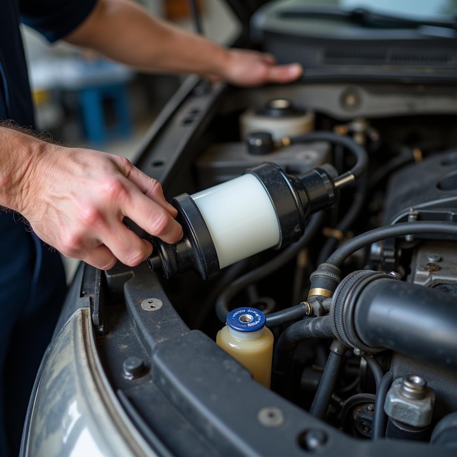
What size is the cylindrical filter element at (x=242, y=218) along its longest edge, in centimeters? Return JSON. -> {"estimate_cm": 19}
Work out which of the black rubber hose at (x=266, y=267) and the cylindrical filter element at (x=242, y=218) is closer to the camera. Return JSON. -> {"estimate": "cylindrical filter element"}
the cylindrical filter element at (x=242, y=218), width
Answer in centimeters. Return JSON. -> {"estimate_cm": 7}
How much jaw opening does the black filter cap at (x=187, y=247) require, in centimeters? Return JSON. -> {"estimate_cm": 7}
